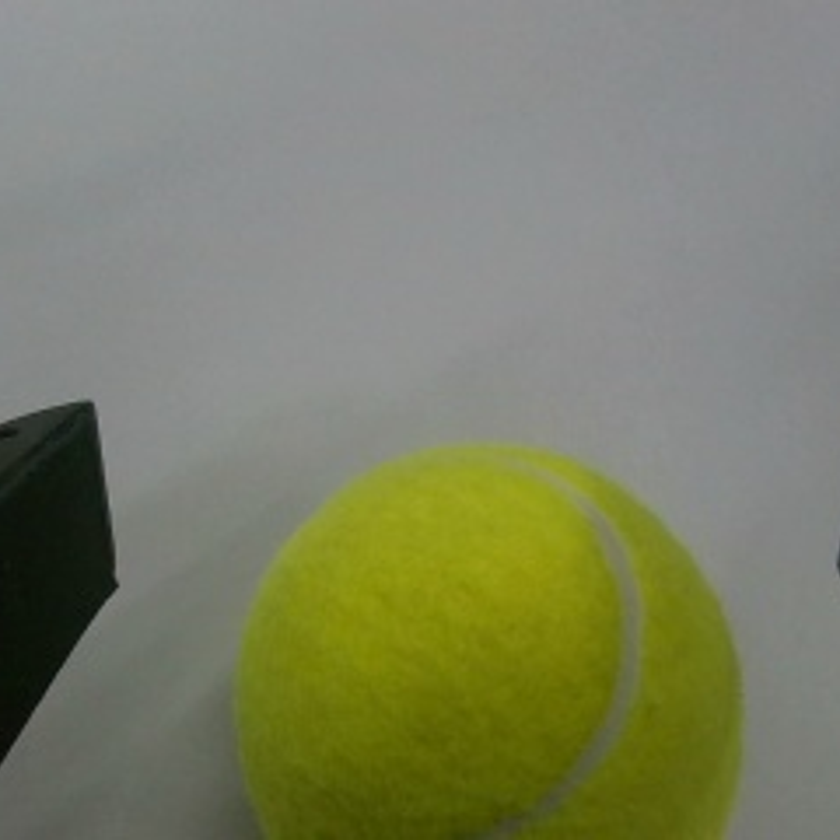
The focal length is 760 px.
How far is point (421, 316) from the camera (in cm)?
17.3
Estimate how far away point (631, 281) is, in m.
0.194
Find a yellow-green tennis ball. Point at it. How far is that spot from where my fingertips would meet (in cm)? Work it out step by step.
Where the fingertips would meet: pixel (463, 433), depth ≈ 11.2 cm
Yellow-green tennis ball: pixel (491, 677), depth ≈ 7.5 cm
Ahead = object depth - fingertip depth = 7.5 - 11.2 = -3.7 cm
Right of the fingertips ≈ 0.0 cm
Down from the fingertips ≈ 2.4 cm
Distance = √(ahead² + right² + down²) = √((-3.7)² + 0.0² + 2.4²) = 4.4 cm
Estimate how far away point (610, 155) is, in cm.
21.3
